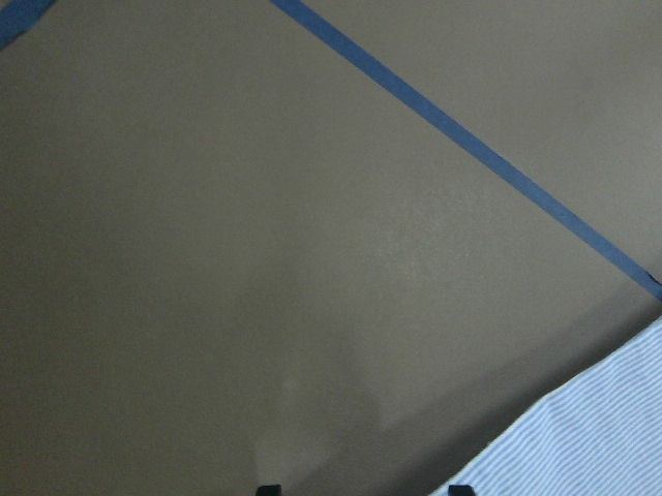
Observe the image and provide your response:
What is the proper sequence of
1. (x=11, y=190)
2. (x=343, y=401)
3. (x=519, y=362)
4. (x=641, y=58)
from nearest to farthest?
(x=11, y=190)
(x=343, y=401)
(x=519, y=362)
(x=641, y=58)

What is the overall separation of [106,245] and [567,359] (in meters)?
0.202

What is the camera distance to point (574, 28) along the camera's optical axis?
275 mm

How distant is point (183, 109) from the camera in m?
0.174

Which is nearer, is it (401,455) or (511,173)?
(401,455)

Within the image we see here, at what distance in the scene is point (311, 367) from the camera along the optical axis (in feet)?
0.573

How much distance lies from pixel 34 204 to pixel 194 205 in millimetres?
49

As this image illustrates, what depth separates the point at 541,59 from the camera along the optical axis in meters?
0.257

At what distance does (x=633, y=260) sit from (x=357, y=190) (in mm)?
165

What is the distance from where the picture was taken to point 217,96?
18.0 cm

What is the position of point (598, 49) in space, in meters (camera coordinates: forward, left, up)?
(0.280, -0.156, 0.118)

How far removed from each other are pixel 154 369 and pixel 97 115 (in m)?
0.087

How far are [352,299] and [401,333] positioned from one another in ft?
0.083

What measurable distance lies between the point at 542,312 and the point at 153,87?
0.626 ft

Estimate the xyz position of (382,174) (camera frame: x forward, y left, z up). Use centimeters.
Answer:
(20.3, -2.1, 3.2)

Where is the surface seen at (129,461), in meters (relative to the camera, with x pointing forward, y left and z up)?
(0.146, 0.061, -0.064)

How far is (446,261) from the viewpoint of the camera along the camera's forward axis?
0.208 m

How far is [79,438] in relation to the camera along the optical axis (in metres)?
0.142

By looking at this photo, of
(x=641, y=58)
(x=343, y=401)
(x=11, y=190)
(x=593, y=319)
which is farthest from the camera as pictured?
(x=641, y=58)

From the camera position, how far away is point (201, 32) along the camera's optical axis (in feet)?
0.600

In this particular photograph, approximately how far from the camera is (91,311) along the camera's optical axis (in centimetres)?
14.9

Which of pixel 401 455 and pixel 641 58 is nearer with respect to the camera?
pixel 401 455

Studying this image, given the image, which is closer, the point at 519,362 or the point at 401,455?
the point at 401,455
